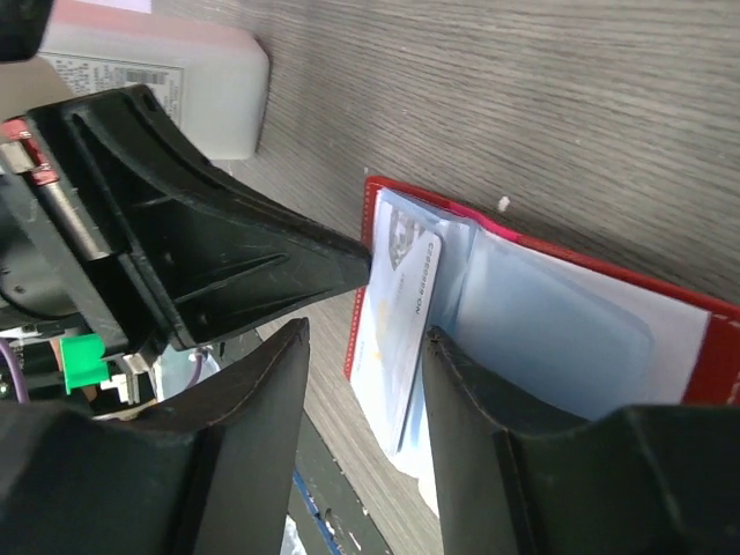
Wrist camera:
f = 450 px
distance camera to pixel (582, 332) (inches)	4
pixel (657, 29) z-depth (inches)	4
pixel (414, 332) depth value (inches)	6
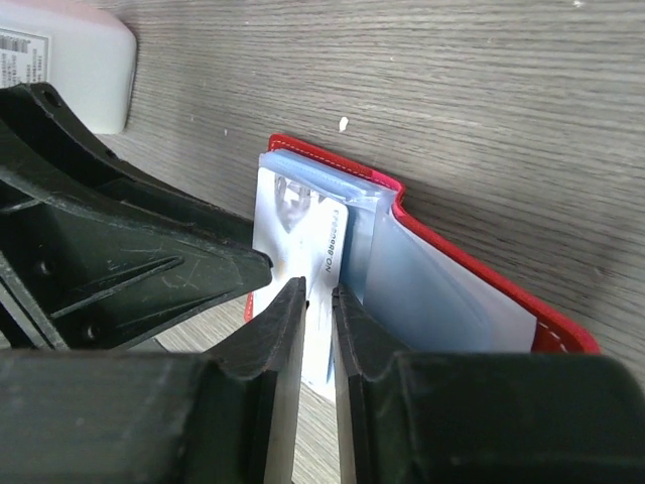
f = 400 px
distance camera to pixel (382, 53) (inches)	5
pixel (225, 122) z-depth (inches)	8
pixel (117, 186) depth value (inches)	7
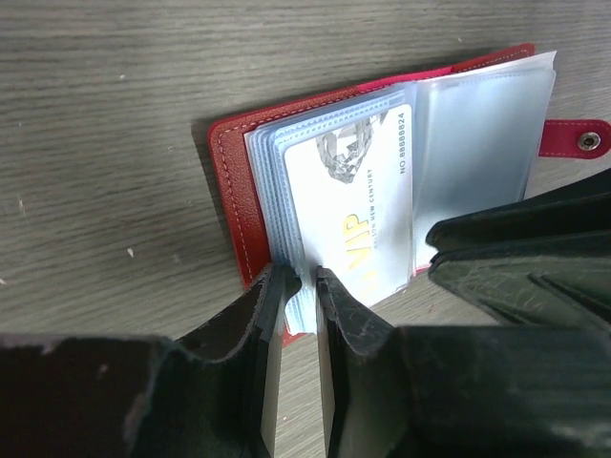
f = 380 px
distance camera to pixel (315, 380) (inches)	8
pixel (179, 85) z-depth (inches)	4
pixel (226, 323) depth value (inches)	3
